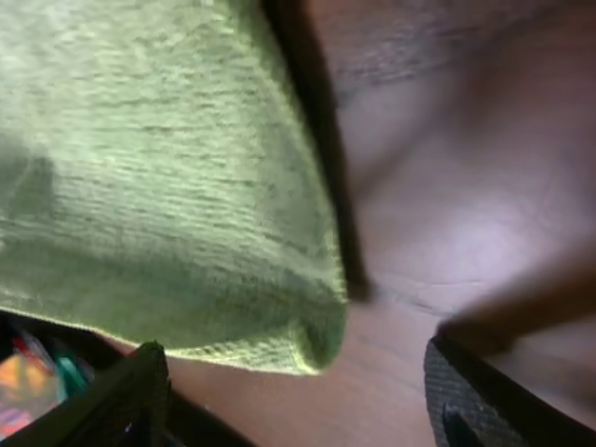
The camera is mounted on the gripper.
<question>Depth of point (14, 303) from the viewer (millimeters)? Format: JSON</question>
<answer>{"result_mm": 162}</answer>
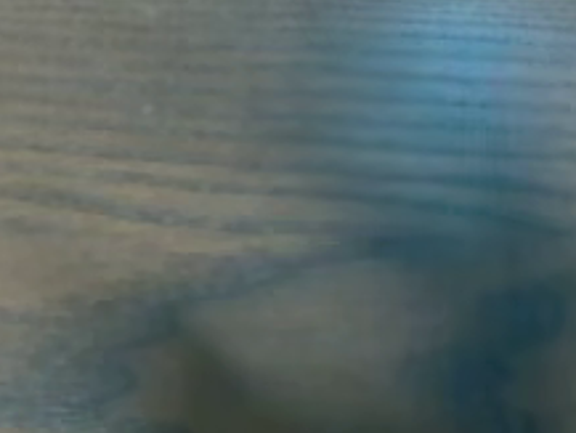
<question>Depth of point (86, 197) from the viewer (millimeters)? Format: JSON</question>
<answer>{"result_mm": 213}</answer>
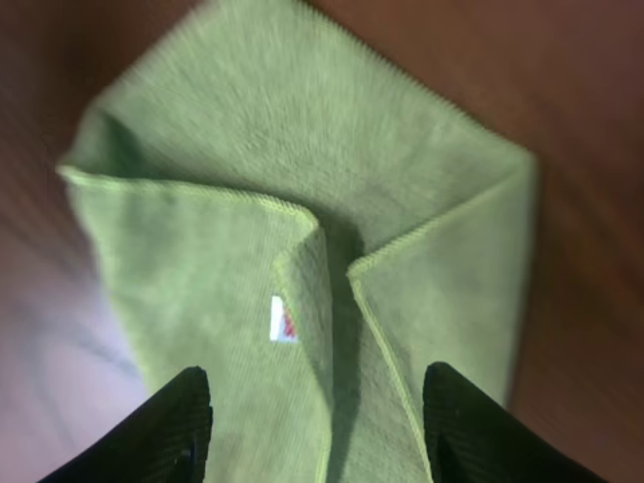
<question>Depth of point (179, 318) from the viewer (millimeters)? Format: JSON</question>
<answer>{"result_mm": 226}</answer>
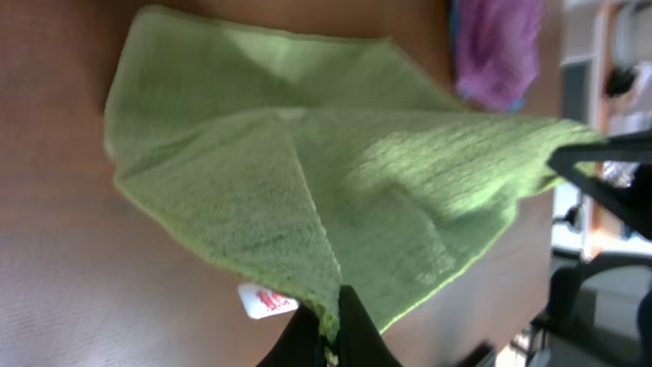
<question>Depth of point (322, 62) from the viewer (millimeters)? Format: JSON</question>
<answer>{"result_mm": 333}</answer>
